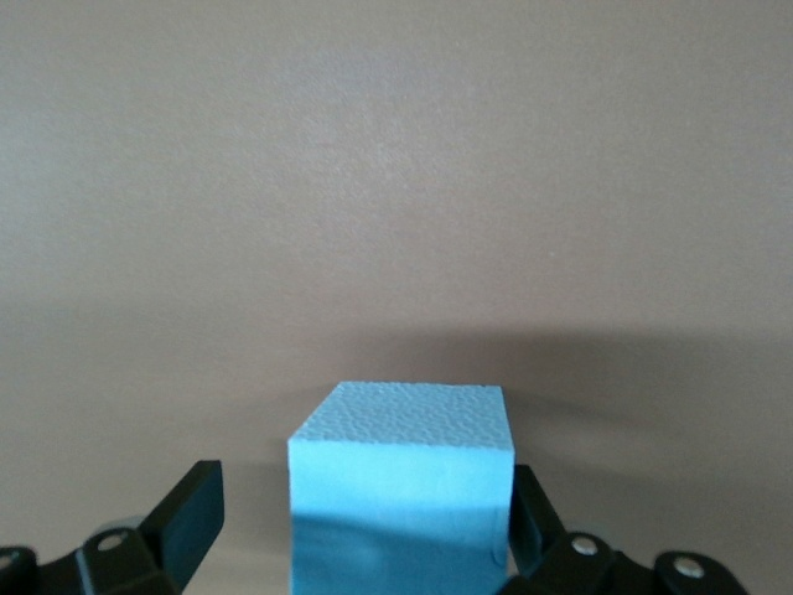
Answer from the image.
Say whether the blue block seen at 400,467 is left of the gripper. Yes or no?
no
